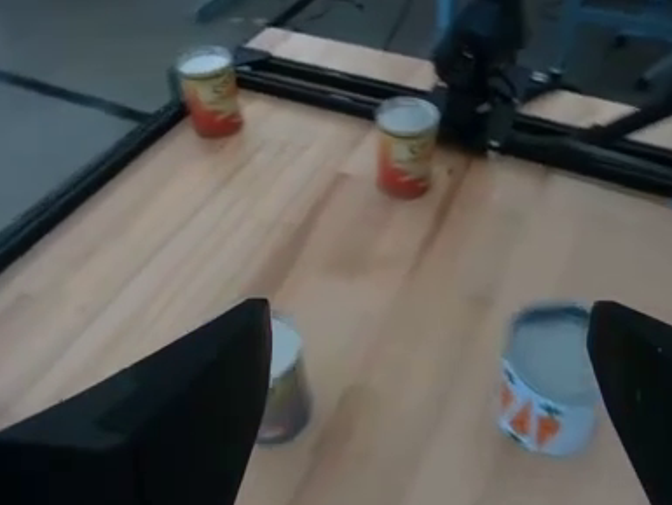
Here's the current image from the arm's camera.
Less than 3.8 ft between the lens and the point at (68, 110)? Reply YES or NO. NO.
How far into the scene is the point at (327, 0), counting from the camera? 10.4 ft.
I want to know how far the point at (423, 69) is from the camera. 2.9 ft.
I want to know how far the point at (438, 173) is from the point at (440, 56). 0.5 ft.
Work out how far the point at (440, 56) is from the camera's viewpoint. 2.2 ft.
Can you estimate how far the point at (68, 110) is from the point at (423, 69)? 7.1 ft.
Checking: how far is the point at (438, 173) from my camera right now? 2.3 ft.
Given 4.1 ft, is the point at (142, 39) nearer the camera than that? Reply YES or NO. NO.
